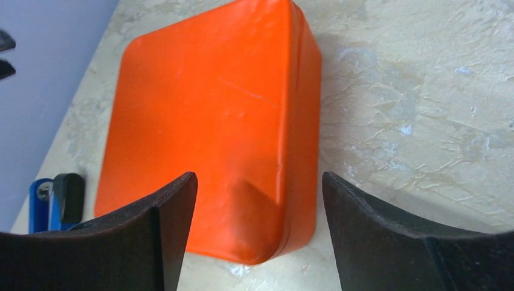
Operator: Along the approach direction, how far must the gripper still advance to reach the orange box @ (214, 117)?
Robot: roughly 5.1 centimetres
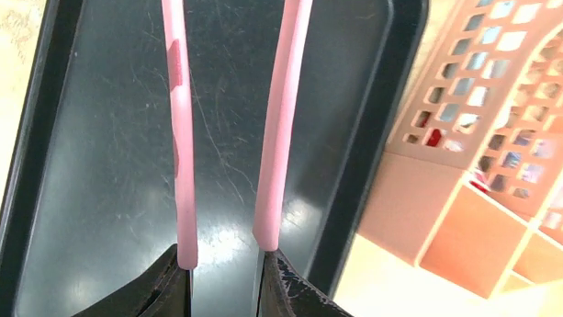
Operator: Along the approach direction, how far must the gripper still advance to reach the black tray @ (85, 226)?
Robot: roughly 7.7 centimetres
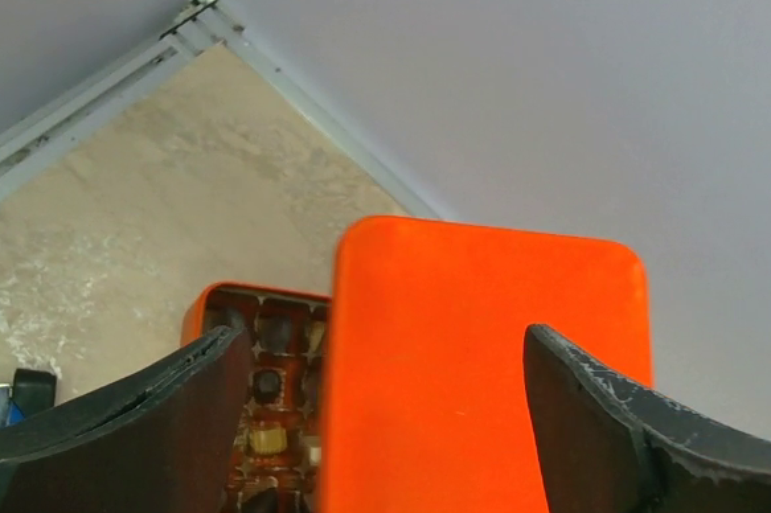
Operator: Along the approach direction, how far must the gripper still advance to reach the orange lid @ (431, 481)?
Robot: roughly 1.3 centimetres
